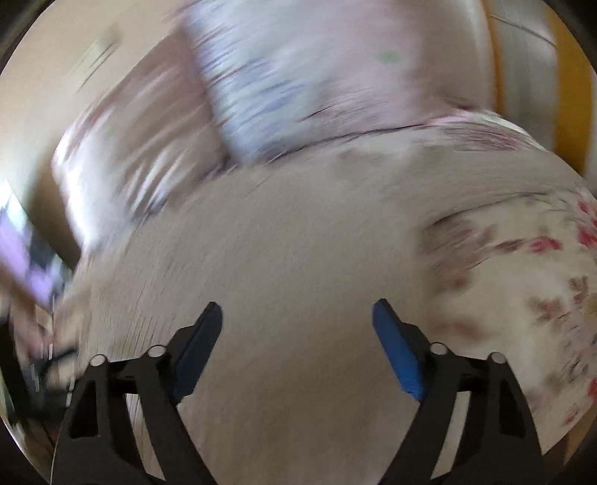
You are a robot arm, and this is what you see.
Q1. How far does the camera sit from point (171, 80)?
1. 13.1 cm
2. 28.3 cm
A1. 2

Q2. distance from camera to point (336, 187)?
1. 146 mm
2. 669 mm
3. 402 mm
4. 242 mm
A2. 4

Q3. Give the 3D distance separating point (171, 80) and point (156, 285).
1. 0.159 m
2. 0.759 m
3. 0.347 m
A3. 3

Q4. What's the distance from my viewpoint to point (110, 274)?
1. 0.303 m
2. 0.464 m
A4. 1

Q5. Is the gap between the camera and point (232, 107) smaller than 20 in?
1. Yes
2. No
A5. 1

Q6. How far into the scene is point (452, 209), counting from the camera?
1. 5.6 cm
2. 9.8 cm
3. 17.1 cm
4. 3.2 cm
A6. 3

